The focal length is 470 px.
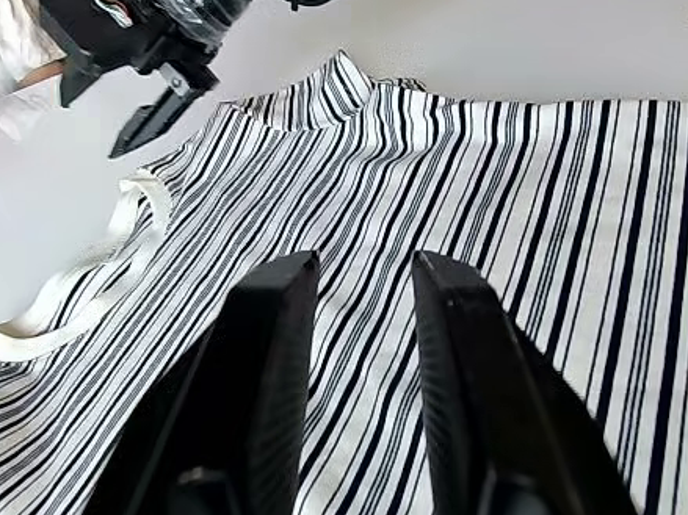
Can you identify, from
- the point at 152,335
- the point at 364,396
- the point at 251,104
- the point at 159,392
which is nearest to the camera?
the point at 159,392

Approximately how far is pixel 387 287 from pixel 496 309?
0.538ft

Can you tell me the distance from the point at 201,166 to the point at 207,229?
8.7 cm

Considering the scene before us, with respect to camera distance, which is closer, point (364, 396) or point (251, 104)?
point (364, 396)

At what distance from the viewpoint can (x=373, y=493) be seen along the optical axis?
0.566ft

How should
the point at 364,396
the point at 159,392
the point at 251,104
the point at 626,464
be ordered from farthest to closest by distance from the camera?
the point at 251,104, the point at 364,396, the point at 626,464, the point at 159,392

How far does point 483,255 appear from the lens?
0.22 meters

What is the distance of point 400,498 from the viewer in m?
0.17

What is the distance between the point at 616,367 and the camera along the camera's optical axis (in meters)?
0.17

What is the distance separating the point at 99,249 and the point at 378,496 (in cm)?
29.8

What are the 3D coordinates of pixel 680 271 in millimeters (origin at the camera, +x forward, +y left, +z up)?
(177, -132, -6)

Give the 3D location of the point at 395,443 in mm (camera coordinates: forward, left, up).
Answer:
(181, -20, -71)

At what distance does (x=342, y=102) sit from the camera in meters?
0.37

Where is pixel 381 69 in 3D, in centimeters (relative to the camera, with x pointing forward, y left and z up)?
(38.0, -3.1, 15.3)

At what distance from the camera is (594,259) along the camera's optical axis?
0.645ft

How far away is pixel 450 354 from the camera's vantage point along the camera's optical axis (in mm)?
64

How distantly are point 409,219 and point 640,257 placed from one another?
4.44 inches

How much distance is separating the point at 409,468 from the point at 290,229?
16.6 cm

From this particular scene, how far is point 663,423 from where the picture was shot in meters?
0.15

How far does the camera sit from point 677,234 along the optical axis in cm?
18.7

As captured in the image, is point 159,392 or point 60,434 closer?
point 159,392

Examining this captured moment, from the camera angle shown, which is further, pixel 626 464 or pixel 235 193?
pixel 235 193

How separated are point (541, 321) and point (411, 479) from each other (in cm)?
7.9
